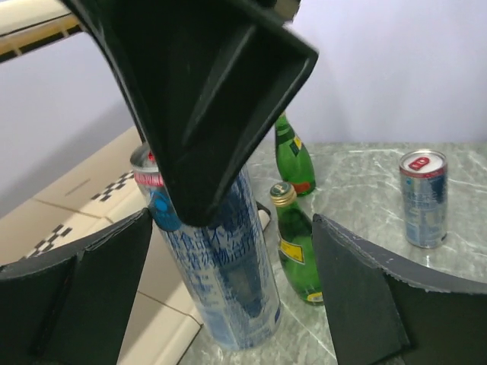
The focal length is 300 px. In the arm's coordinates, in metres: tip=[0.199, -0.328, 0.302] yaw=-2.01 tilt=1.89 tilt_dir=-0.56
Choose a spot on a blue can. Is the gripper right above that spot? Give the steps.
Blue can: pixel (222, 258)
Going straight down, the gripper lands at: (259, 278)
Error right in the image ≈ -0.008 m
Error up in the image ≈ -0.014 m (as if seen from straight overhead; perspective puts the point's pixel above the landing spot)
Image right, in the arm's axes = (cos(yaw), sin(yaw)) = (cos(-2.01), sin(-2.01)) = (-0.425, -0.905)
Image up, in the arm's axes = (-sin(yaw), cos(yaw)) = (0.905, -0.425)
Move = error right × image right + error up × image up = -0.008 × (-0.425, -0.905) + (-0.014) × (0.905, -0.425) = (-0.009, 0.013) m
Goal = tip + move = (0.199, -0.328) + (-0.009, 0.013) = (0.190, -0.315) m
Length of the move = √((-0.009)² + 0.013²) = 0.016 m
Lined up (within 0.02 m)? 0.016 < 0.02, so yes
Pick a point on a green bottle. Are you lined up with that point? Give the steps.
Green bottle: pixel (293, 160)
Going straight down, the gripper lands at: (259, 278)
Error right in the image ≈ 0.036 m
Error up in the image ≈ 0.387 m
Image right, in the arm's axes = (cos(yaw), sin(yaw)) = (cos(-2.01), sin(-2.01)) = (-0.425, -0.905)
Image up, in the arm's axes = (-sin(yaw), cos(yaw)) = (0.905, -0.425)
Move = error right × image right + error up × image up = 0.036 × (-0.425, -0.905) + 0.387 × (0.905, -0.425) = (0.335, -0.197) m
Goal = tip + move = (0.199, -0.328) + (0.335, -0.197) = (0.534, -0.525) m
Length of the move = √(0.335² + (-0.197)²) = 0.389 m
Lined up (within 0.02 m)? 0.389 ≥ 0.02, so no
